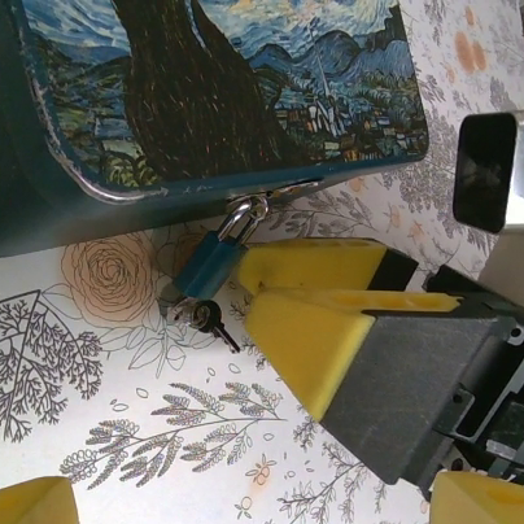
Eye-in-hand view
How much up or down, in gripper terms, separates the jaws' aim from the painted box at pixel (112, 117)? Answer: up by 0.063 m
Distance of the padlock at pixel (212, 262) from the gripper fingertips? Answer: 0.106 m
The painted box at pixel (112, 117), left or right of the fingertips, and how much? Answer: left by 0.030 m
How far does the hand need to go straight ahead to be even with the painted box at pixel (112, 117)? Answer: 0.043 m
